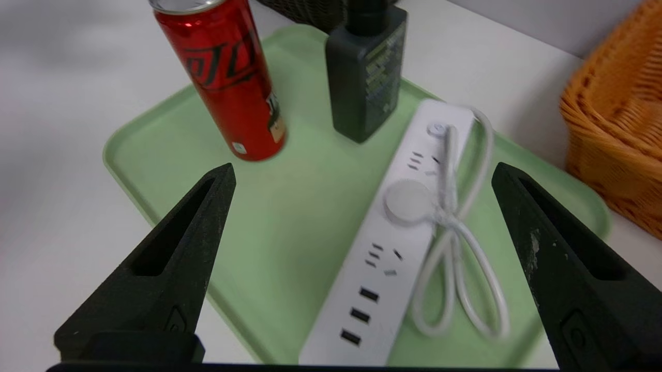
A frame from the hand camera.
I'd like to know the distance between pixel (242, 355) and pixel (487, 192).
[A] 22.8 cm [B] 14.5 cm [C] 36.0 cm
[A]
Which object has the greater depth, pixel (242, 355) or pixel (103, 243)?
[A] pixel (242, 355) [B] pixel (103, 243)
[B]
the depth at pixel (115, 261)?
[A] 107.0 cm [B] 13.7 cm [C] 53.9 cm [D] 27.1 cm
[D]
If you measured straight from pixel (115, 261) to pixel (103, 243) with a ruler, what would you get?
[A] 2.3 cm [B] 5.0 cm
[A]
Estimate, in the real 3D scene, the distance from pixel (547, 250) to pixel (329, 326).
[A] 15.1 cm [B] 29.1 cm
[A]
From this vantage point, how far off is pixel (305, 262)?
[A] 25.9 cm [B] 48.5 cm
[A]
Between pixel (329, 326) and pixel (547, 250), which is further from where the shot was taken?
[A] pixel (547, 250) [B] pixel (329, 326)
[B]
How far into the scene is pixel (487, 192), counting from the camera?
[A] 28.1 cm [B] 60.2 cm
[A]
